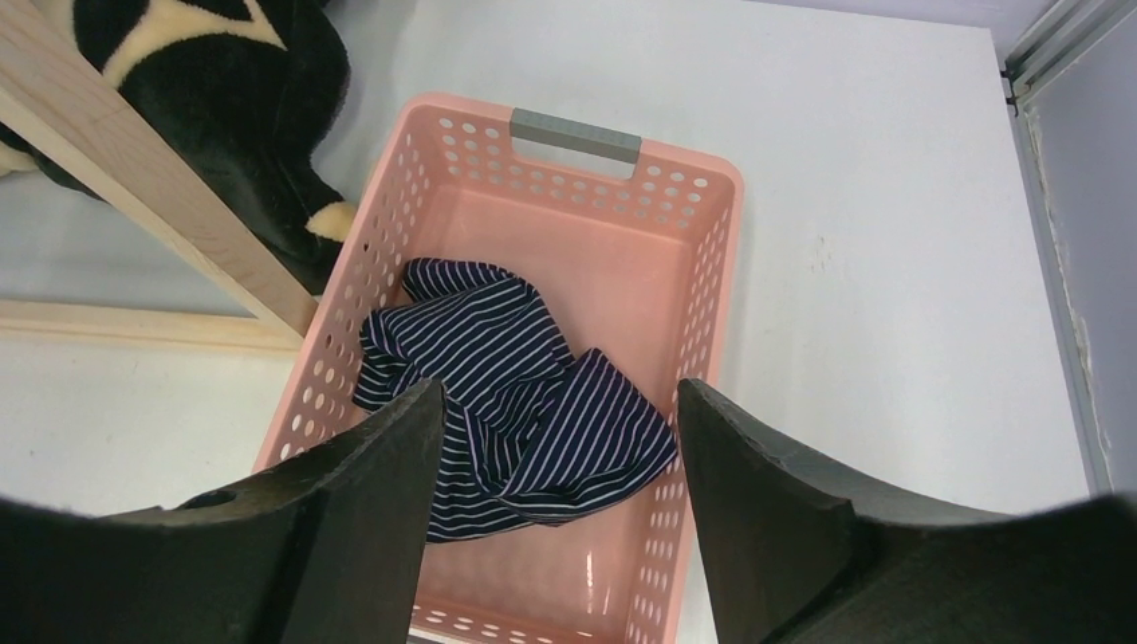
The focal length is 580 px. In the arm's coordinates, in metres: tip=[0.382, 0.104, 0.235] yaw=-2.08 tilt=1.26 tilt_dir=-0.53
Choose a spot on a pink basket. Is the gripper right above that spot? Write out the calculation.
Pink basket: pixel (711, 255)
Spot straight below the gripper: (544, 471)
Gap right in the picture ≈ 0.101 m
Gap up in the picture ≈ 0.131 m
Picture right, in the arm's axes = (cos(yaw), sin(yaw)) = (cos(-2.08), sin(-2.08)) = (-0.487, -0.873)
Picture up, in the arm's axes = (-sin(yaw), cos(yaw)) = (0.873, -0.487)
Move = gap right × picture right + gap up × picture up = 0.101 × (-0.487, -0.873) + 0.131 × (0.873, -0.487) = (0.065, -0.152) m
Goal = tip + move = (0.382, 0.104) + (0.065, -0.152) = (0.447, -0.048) m
Distance to move = √(0.065² + (-0.152)²) = 0.165 m
Lined up (within 0.02 m)? 0.165 ≥ 0.02, so no
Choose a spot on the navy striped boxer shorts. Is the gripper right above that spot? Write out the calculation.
Navy striped boxer shorts: pixel (516, 431)
Spot straight below the gripper: (544, 471)
Gap right in the picture ≈ -0.016 m
Gap up in the picture ≈ 0.022 m
Picture right, in the arm's axes = (cos(yaw), sin(yaw)) = (cos(-2.08), sin(-2.08)) = (-0.487, -0.873)
Picture up, in the arm's axes = (-sin(yaw), cos(yaw)) = (0.873, -0.487)
Move = gap right × picture right + gap up × picture up = -0.016 × (-0.487, -0.873) + 0.022 × (0.873, -0.487) = (0.027, 0.003) m
Goal = tip + move = (0.382, 0.104) + (0.027, 0.003) = (0.409, 0.107) m
Distance to move = √(0.027² + 0.003²) = 0.027 m
Lined up (within 0.02 m)? 0.027 ≥ 0.02, so no
